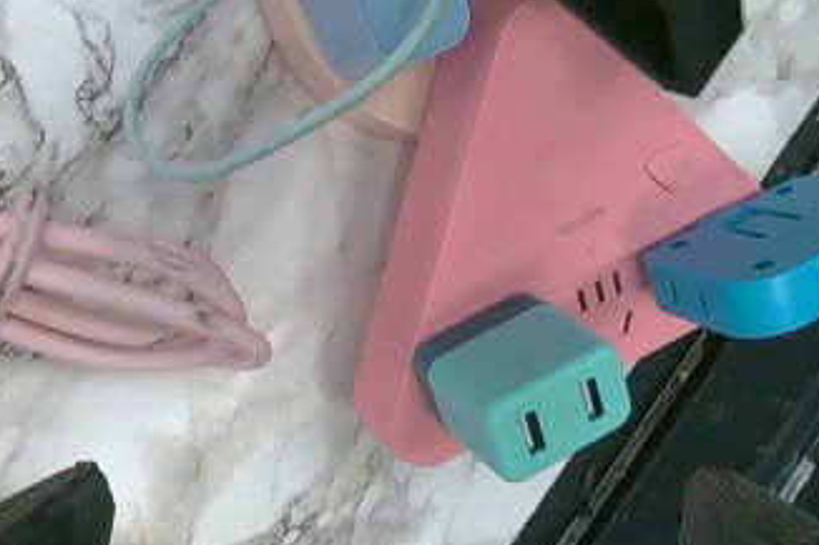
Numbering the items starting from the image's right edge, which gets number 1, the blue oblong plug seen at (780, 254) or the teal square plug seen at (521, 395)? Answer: the blue oblong plug
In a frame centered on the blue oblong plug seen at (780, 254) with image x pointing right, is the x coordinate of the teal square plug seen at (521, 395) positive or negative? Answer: negative
